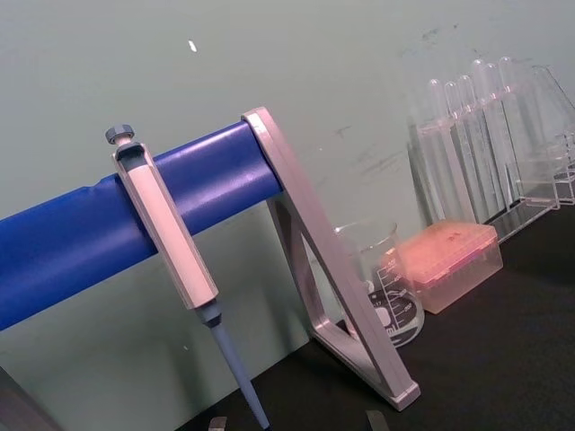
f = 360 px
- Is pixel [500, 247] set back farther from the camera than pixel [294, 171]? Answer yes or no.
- Yes.
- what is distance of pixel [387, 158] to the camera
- 21 inches.
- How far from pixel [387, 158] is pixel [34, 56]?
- 18 inches.
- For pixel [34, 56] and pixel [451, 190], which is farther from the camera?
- Pixel [451, 190].
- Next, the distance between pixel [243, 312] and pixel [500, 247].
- 16 inches.
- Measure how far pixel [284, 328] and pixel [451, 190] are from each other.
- 14 inches.
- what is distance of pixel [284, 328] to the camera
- 19 inches.
